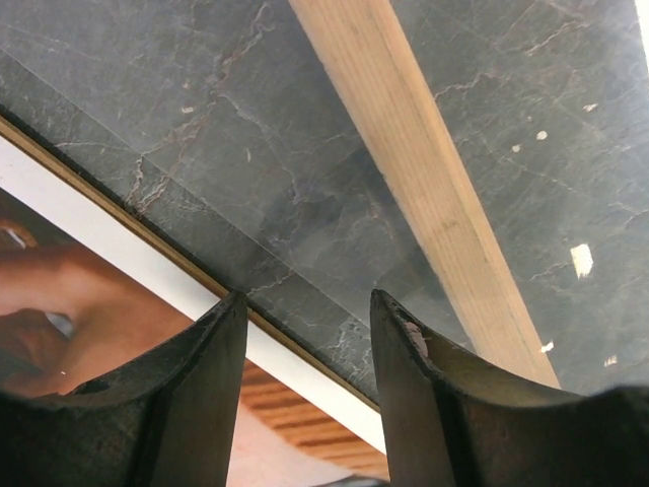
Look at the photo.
What's the camera depth reading for the surface at (227, 433)?
(A) 20 centimeters (B) 6 centimeters (C) 35 centimeters (D) 11 centimeters
-> D
depth from camera for the surface at (13, 146)
(A) 2 centimeters (B) 6 centimeters (C) 13 centimeters (D) 3 centimeters
-> C
Report the depth value at the surface at (407, 262).
(A) 15 centimeters (B) 10 centimeters
-> A
Which object, the surface at (423, 201) or the surface at (580, 348), has more distance to the camera?
(A) the surface at (580, 348) (B) the surface at (423, 201)
-> A
Find the depth of the surface at (286, 306).
(A) 16 centimeters (B) 43 centimeters (C) 26 centimeters (D) 10 centimeters
-> A
Checking: how far is the surface at (260, 279) from my camera right now?
(A) 15 centimeters (B) 34 centimeters
-> A
What's the distance between the surface at (13, 146) and the surface at (407, 262)?
(A) 8 centimeters (B) 6 centimeters (C) 13 centimeters
-> C
